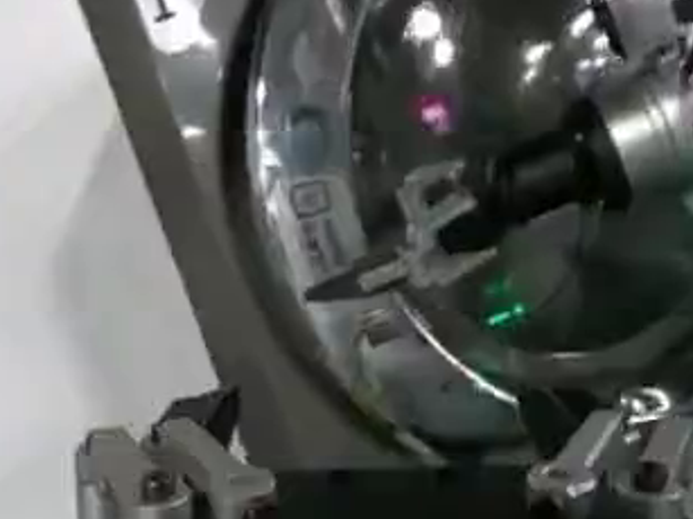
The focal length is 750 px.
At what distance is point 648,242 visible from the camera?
0.684 metres

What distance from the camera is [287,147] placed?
21.99 inches

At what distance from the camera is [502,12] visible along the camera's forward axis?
63.4cm

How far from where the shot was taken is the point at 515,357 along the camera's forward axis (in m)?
0.653

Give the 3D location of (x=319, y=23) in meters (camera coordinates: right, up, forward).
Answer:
(-0.021, 0.179, 0.559)

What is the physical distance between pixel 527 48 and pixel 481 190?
242 millimetres

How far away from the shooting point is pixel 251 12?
0.585 m

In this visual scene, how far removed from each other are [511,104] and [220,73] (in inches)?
9.79

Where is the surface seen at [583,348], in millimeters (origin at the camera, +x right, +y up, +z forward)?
(215, -80, 678)

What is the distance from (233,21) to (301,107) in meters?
0.096

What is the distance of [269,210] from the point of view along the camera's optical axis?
56.0 centimetres

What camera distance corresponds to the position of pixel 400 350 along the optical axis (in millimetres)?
579

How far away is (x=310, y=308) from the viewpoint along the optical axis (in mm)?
570

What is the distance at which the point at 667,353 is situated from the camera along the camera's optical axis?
2.211 ft

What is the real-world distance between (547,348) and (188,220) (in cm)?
33.5

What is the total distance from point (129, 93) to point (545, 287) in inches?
15.61

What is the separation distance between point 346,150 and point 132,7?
20.6cm

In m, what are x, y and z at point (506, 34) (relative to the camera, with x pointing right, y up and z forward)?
(0.139, 0.195, 0.636)
